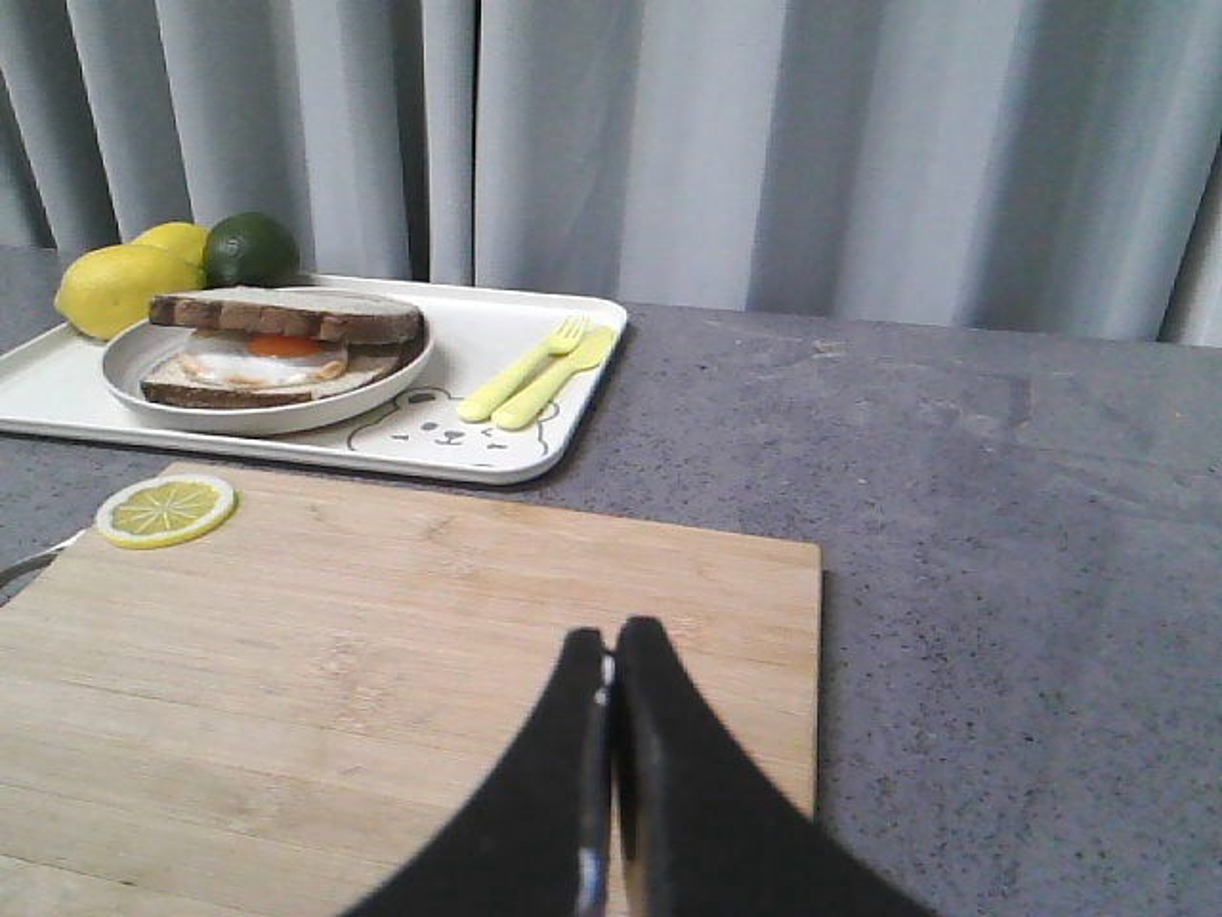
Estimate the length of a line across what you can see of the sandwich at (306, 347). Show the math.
Real span: about 14.5 cm
Endpoints: (180, 347), (422, 347)
Apparent span = 422 - 180 = 242 px
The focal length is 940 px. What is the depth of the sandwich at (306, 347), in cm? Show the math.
Depth = focal length * real span / apparent span = 940 * 14.5 / 242 = 56.3 cm
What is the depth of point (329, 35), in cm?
70.3
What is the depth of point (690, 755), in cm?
8.2
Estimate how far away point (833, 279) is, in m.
0.750
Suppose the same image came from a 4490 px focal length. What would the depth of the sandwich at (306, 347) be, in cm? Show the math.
Depth = focal length * real span / apparent span = 4490 * 14.5 / 242 = 269.0 cm
